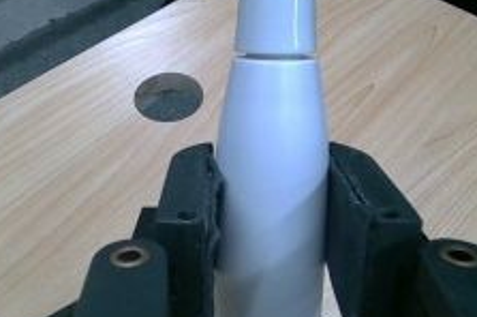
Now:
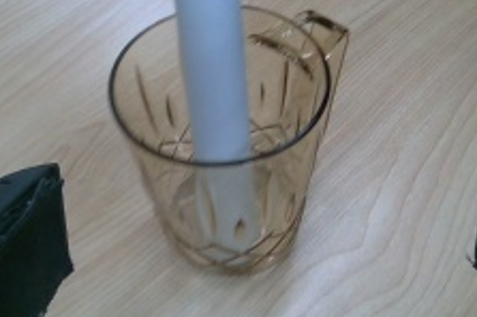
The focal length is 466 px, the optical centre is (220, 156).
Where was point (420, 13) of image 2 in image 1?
[473, 193]
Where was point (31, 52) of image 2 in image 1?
[18, 218]
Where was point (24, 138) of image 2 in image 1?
out of view
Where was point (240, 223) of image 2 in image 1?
out of view
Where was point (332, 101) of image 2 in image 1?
out of view
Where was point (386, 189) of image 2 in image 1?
out of view
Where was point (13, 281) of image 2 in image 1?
on the gripper
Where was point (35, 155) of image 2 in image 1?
out of view
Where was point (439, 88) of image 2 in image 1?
out of view
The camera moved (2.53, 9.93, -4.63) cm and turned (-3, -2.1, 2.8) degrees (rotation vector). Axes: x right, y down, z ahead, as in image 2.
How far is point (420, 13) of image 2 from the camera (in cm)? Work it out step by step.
Same point in image 1: (473, 193)
Lens distortion: small
Without the rotation = (473, 193) rotated by (3, 2.1, -2.8) degrees = (496, 156)
Shift in y = 156 - 13 = 143 px
Pixels from centre = 156 - 156 = 0 px
Depth = (focal length * move down - pixels from centre * move ahead) / shift = (466 * 9.93 - 0 * (-4.63)) / 143 = (4627.38 - 0) / 143 = 4627.38 / 143 = 32.4 cm
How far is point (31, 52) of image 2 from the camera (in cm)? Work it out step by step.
Same point in image 1: (18, 218)
Lens distortion: small
Without the rotation = (18, 218) rotated by (3, 2.1, -2.8) degrees = (42, 202)
Shift in y = 202 - 52 = 150 px
Pixels from centre = 202 - 156 = 46 px
Depth = (focal length * move down - pixels from centre * move ahead) / shift = (466 * 9.93 - 46 * (-4.63)) / 150 = (4627.38 - (-212.98)) / 150 = 4840.36 / 150 = 32.3 cm
